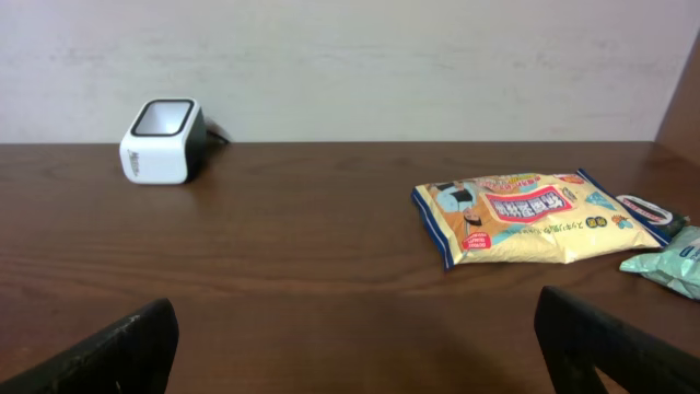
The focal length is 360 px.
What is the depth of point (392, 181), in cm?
49.7
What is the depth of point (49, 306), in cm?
30.8
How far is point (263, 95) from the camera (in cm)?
57.1
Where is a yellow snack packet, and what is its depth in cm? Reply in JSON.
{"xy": [538, 218], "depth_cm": 36.3}
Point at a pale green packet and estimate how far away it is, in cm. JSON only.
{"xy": [669, 267], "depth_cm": 31.7}
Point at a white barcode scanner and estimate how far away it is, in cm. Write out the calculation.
Position in the image: (164, 142)
Opposite edges: (123, 141), (205, 141)
Size in the image = 205 - 123 = 82 px
True size: about 10.7 cm
Distance from the camera = focal length * true size / size in the image = 360 * 10.7 / 82 = 47.0 cm
